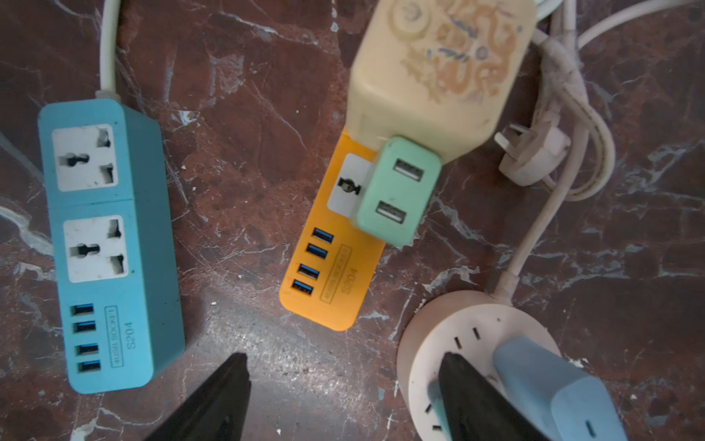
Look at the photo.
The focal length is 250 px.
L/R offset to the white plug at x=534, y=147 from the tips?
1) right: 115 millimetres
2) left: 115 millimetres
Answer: 1
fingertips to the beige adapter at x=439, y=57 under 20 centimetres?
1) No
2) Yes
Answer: 2
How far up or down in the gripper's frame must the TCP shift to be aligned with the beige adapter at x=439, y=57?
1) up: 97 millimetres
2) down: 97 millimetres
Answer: 1
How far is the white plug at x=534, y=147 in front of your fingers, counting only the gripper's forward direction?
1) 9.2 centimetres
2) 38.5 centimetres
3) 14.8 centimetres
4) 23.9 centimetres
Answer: 1
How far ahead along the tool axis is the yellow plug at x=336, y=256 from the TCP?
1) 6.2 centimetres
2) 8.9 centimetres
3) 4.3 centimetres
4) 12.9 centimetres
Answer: 1
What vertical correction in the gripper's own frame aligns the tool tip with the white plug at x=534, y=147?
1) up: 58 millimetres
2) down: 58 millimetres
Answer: 1
